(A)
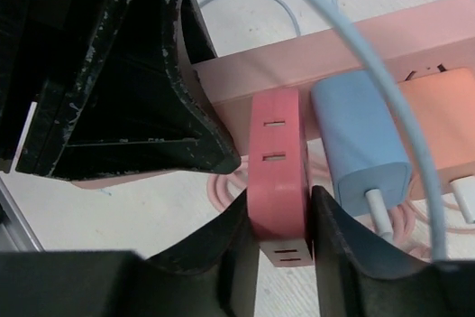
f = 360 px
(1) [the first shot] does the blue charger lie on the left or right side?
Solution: right
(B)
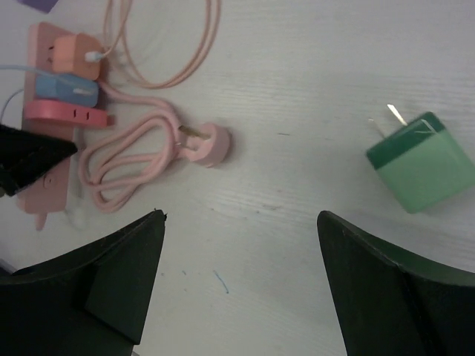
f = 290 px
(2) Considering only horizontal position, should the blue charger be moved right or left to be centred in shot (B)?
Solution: right
